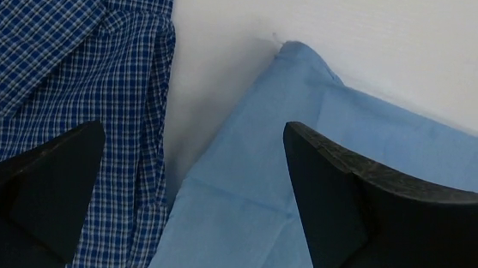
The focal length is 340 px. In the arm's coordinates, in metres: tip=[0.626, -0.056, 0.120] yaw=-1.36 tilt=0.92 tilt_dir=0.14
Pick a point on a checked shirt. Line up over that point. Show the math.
Checked shirt: at (32, 52)
Where the gripper would land: (185, 117)
Gap right in the image ≈ -0.094 m
Gap up in the image ≈ 0.043 m
Image right, in the arm's axes = (cos(yaw), sin(yaw)) = (cos(-1.36), sin(-1.36)) = (0.209, -0.978)
Image up, in the arm's axes = (-sin(yaw), cos(yaw)) = (0.978, 0.209)
Move = gap right × image right + gap up × image up = -0.094 × (0.209, -0.978) + 0.043 × (0.978, 0.209) = (0.022, 0.101) m
Target = tip + move = (0.626, -0.056) + (0.022, 0.101) = (0.648, 0.045) m
Distance to move = √(0.022² + 0.101²) = 0.103 m
Lined up before the move (within 0.02 m)? 0.103 ≥ 0.02, so no
